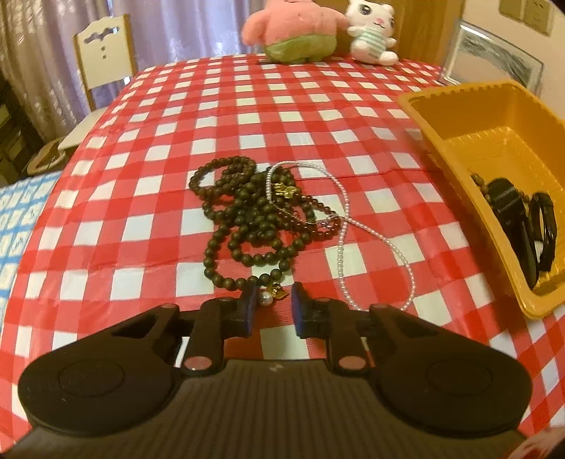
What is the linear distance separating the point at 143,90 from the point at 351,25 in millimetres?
448

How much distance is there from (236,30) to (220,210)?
1.362 meters

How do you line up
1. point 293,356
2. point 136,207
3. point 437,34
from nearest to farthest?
point 293,356 → point 136,207 → point 437,34

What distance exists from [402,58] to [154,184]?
0.675 m

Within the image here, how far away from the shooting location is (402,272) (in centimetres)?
17.8

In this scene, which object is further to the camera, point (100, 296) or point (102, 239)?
point (102, 239)

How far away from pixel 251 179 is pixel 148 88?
36.6 centimetres

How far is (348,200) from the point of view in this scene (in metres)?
0.225

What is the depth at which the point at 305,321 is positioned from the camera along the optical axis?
0.316 ft

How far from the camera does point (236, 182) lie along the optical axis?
212 mm

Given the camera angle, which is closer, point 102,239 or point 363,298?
point 363,298

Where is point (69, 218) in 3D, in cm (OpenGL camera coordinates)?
(-21.1, 0.6, -20.8)

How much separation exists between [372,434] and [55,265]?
257mm

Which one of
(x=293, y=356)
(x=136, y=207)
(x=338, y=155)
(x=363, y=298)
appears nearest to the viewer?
(x=293, y=356)

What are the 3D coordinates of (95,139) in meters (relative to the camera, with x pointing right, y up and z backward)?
(-0.257, 0.121, -0.297)

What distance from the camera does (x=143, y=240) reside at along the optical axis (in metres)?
0.195

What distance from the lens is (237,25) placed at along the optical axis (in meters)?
1.077

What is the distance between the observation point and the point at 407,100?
248 millimetres

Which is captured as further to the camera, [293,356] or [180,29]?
[180,29]

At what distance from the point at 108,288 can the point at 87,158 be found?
0.209 meters

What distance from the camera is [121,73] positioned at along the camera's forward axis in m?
1.062

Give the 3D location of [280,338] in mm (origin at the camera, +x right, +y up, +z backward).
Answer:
(3, -70, -150)

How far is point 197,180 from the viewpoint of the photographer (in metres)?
0.235
